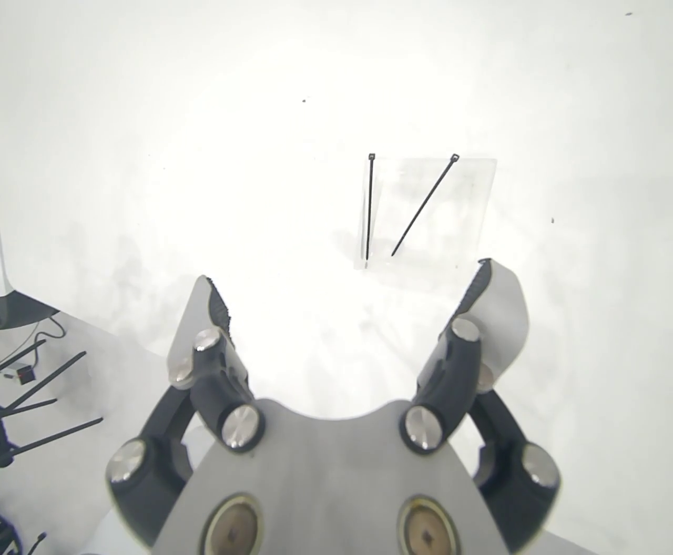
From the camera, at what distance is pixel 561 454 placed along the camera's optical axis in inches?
8.65

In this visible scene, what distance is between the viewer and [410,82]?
7.92 inches

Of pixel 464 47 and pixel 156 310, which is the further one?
pixel 156 310

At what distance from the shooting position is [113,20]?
0.269 metres

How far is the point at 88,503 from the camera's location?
219.7 cm

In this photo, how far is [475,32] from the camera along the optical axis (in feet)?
0.598

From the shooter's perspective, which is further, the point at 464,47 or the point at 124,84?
the point at 124,84

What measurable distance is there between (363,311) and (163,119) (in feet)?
1.062

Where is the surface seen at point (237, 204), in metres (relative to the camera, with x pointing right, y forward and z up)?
(-0.118, 0.272, 0.071)

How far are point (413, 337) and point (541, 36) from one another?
0.854 ft

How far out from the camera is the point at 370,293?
0.246 meters

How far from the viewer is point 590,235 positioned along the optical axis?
0.187 meters

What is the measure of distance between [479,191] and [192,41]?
33.0 cm

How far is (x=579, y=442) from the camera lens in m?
0.213

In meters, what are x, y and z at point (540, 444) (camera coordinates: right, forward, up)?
(0.189, 0.223, -0.169)

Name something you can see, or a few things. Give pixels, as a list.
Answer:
- clear plastic sheet [472,211]

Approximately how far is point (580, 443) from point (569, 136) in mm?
265

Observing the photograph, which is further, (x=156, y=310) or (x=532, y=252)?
(x=156, y=310)
